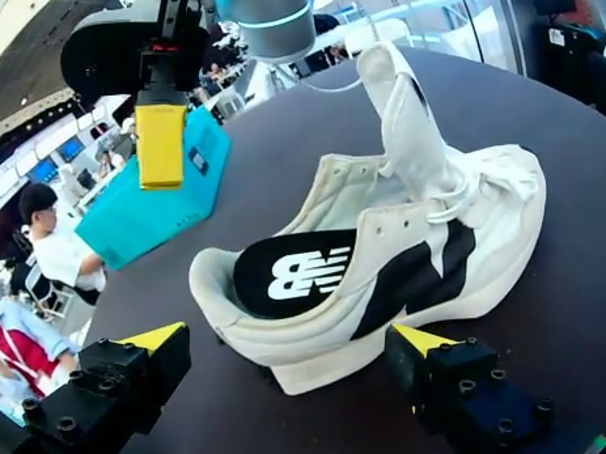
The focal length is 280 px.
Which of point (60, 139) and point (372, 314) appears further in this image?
point (60, 139)

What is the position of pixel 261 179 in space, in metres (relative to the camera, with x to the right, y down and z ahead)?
(-0.073, -0.082, 0.476)

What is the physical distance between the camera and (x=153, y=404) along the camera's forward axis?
64mm

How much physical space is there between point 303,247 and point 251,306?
0.052 meters

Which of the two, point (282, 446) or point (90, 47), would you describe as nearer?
point (90, 47)

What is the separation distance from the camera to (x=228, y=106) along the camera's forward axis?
2384mm

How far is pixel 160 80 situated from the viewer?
0.122 metres

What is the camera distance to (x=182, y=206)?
17.70 inches

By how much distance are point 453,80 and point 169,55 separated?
1.666ft

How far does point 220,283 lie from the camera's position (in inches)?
6.17

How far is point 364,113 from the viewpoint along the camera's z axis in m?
0.483

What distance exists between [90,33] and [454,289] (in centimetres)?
29.0

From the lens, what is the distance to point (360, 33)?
1.425 m

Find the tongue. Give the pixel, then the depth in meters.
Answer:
(403, 114), 0.098 meters

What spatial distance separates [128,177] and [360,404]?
797 mm

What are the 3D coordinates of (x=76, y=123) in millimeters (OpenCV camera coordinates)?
(-5358, -2474, 4609)

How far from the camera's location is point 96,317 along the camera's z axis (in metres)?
0.427

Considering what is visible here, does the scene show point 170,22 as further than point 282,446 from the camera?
No
